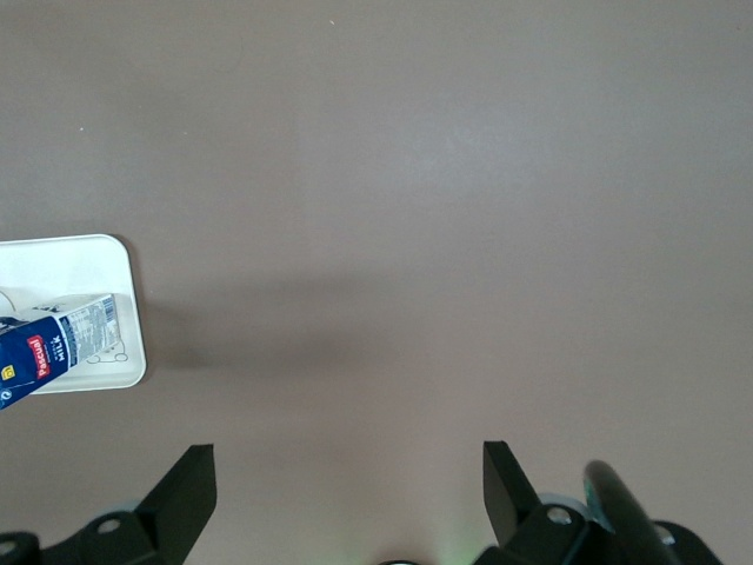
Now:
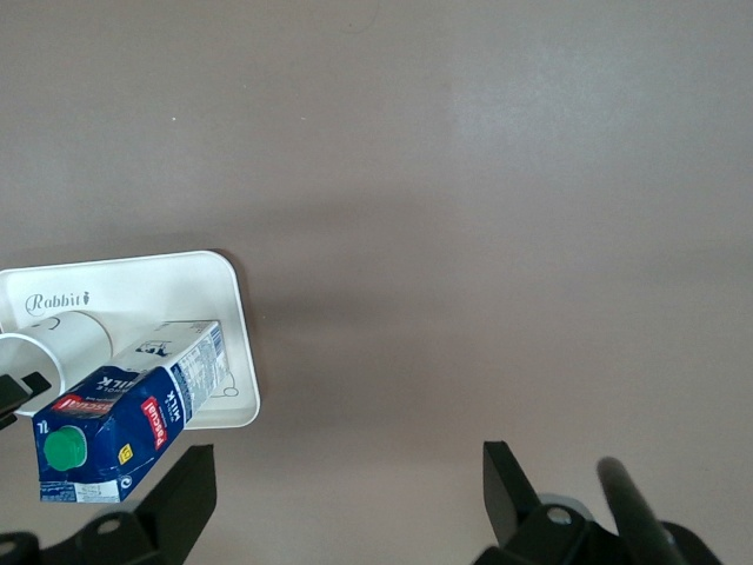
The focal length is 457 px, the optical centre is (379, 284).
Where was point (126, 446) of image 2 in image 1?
[9, 367]
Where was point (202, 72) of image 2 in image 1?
[106, 94]
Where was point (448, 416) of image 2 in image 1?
[303, 376]
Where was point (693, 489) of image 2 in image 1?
[500, 435]
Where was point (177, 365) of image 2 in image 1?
[65, 317]
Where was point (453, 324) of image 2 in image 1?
[304, 297]
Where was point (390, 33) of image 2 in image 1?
[250, 73]
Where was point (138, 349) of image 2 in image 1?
[34, 307]
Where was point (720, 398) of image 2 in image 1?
[512, 358]
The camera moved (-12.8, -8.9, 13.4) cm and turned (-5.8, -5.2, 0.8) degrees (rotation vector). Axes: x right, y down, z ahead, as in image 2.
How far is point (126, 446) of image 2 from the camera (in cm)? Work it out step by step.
In image 1: (9, 367)
Lens distortion: small
Without the rotation = (9, 367) rotated by (5.8, 5.2, -0.8) degrees = (78, 321)
Disparity in y = 321 − 446 = -125 px
Pixels from centre = 321 − 284 = 37 px
Depth = (focal length × move down − pixels from centre × move ahead) ÷ disparity = (457 × (-8.9) − 37 × 13.4) ÷ (-125) = (-4067.3 − 495.8) ÷ (-125) = -4563.1 ÷ (-125) = 36.5 cm
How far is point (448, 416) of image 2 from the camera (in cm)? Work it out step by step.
In image 1: (303, 376)
Lens distortion: small
Without the rotation = (303, 376) rotated by (5.8, 5.2, -0.8) degrees = (347, 329)
Disparity in x = 347 − 448 = -101 px
Pixels from centre = 347 − 379 = -32 px
Depth = (focal length × move right − pixels from centre × move ahead) ÷ disparity = (457 × (-12.8) − (-32) × 13.4) ÷ (-101) = (-5849.6 − (-428.8)) ÷ (-101) = -5420.8 ÷ (-101) = 53.7 cm
